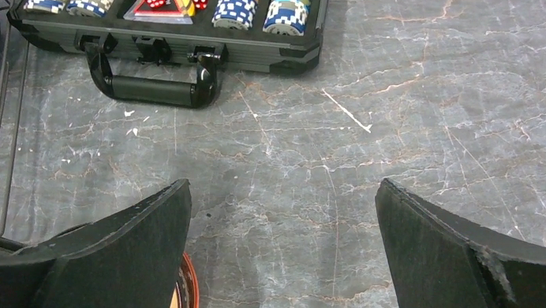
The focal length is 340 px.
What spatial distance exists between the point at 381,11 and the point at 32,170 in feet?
1.37

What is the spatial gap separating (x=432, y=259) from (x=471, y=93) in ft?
1.01

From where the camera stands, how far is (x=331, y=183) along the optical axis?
1.038 ft

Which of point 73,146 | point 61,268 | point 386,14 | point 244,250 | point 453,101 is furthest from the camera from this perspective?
point 386,14

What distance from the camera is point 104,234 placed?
8.8 centimetres

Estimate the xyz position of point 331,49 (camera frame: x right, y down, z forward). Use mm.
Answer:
(66, -118, 378)

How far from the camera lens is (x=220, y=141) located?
0.35 meters

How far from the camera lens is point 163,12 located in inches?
13.79

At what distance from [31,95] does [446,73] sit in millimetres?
461

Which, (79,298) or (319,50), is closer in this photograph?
(79,298)

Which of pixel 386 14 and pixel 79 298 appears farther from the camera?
pixel 386 14

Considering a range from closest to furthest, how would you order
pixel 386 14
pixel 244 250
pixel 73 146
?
pixel 244 250 < pixel 73 146 < pixel 386 14

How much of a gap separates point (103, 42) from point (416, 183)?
1.085ft

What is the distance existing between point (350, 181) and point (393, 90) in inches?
4.35

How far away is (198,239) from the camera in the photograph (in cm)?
31.0

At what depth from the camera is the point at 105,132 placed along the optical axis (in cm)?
36.5

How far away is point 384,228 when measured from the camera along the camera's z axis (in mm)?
135

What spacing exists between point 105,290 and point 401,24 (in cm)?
39.8

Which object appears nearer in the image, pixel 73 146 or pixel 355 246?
pixel 355 246

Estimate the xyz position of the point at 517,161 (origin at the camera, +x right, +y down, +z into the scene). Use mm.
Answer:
(228, 7, 306)

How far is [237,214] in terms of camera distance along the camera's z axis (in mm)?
314

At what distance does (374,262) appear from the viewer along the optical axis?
0.28 m

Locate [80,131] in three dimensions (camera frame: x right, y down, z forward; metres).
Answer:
(-0.203, -0.024, 0.368)
